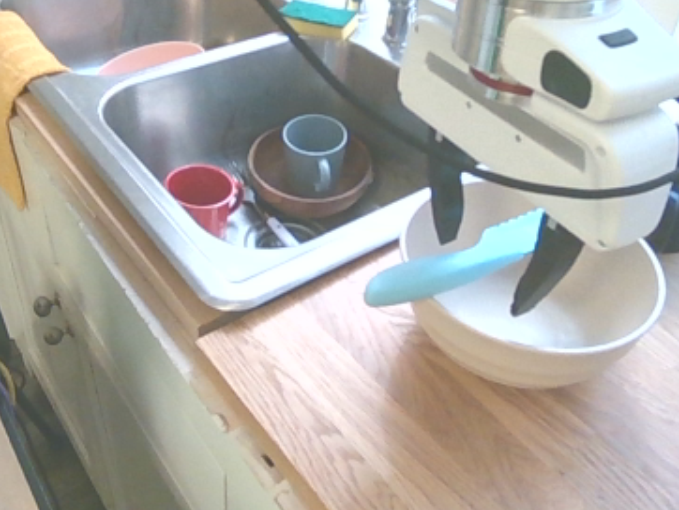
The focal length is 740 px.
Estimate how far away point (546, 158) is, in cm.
41.1
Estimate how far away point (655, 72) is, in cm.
35.2
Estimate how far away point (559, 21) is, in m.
0.370
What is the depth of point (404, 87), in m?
0.524
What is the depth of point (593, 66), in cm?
35.3
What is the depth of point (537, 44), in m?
0.371
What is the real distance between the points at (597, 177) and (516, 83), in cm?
6.7
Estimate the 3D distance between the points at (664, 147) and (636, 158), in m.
0.019
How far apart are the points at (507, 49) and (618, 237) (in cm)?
11.3
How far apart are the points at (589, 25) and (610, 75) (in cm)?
3.5
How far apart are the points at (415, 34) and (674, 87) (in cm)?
17.5
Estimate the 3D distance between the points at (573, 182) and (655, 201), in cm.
4.0
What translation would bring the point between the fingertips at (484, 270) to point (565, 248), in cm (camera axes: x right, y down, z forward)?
2.3, -2.4, -8.0
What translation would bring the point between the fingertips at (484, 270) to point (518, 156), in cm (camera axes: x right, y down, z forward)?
-0.9, -7.9, -9.1
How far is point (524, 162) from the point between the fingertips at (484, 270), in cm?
12.1
